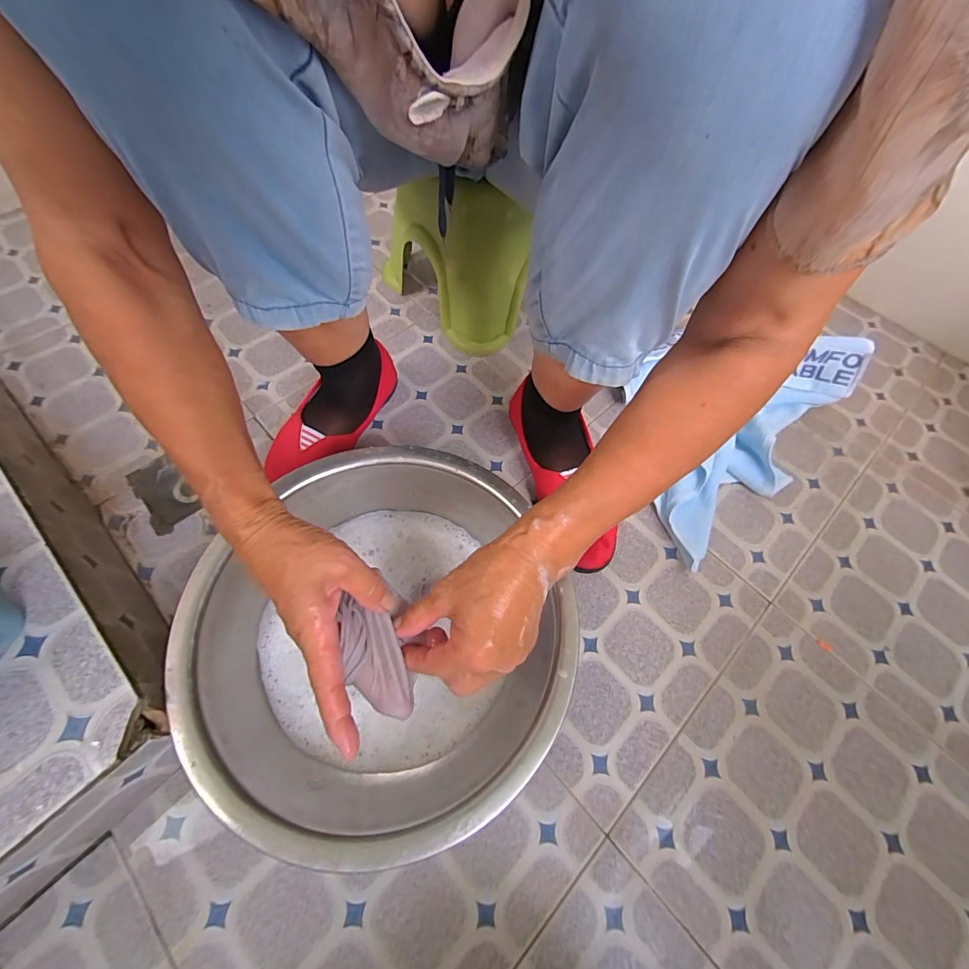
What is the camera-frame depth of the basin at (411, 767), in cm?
39.7
